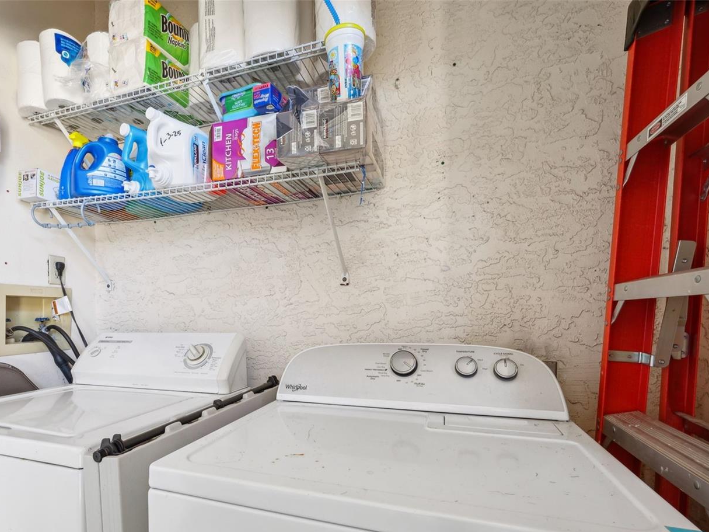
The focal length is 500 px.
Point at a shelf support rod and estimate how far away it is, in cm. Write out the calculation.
Pixel: (335, 232)
Endpoints: (320, 175), (348, 284)
Size in pixels = sqrt((348 - 320)^2 + (284 - 175)^2) = 113 px
Actual size ≈ 32.1 cm
Distance = focal length * actual size / size in pixels = 500 * 32.1 / 113 = 142.0 cm
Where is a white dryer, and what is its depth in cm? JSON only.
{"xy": [421, 503], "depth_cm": 67.4}
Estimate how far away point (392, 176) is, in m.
1.391
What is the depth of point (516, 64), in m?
1.282
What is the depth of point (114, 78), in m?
1.352
